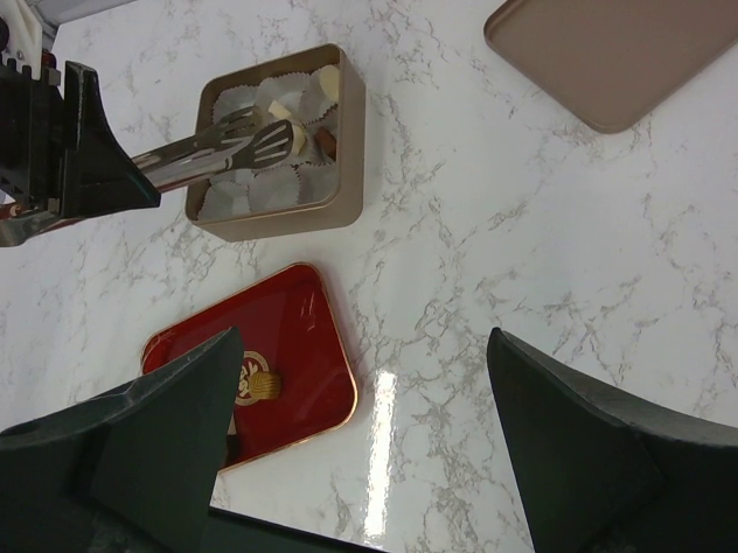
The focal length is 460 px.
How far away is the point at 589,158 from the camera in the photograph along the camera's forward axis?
1.307ft

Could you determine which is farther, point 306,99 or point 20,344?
point 20,344

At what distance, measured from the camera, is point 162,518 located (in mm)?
92

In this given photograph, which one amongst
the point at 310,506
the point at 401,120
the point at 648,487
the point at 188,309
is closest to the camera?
the point at 648,487

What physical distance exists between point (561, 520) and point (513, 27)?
0.49 metres

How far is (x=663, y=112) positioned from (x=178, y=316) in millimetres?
529

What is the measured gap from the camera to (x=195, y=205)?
0.50m

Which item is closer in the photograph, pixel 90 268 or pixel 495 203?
pixel 495 203

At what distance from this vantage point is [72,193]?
0.987 ft

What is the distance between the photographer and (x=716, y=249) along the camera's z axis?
34.5 centimetres

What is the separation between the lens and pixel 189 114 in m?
0.61

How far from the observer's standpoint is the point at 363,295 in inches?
17.59

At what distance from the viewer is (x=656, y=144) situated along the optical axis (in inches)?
14.97

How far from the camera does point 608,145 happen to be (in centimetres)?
39.5

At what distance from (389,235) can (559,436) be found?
1.211ft

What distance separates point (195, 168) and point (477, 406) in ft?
1.03

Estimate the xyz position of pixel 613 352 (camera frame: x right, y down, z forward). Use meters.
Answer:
(0.190, 0.060, 0.353)

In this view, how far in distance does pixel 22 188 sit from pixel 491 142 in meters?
0.38

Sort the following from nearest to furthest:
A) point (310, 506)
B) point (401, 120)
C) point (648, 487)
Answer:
1. point (648, 487)
2. point (310, 506)
3. point (401, 120)

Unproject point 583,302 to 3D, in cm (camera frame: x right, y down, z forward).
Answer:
(17.5, 2.1, 37.0)

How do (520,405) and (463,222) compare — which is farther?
(463,222)

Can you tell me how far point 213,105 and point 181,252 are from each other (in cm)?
18.0

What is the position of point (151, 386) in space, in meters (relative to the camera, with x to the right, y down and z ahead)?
(-0.046, 0.023, 0.095)
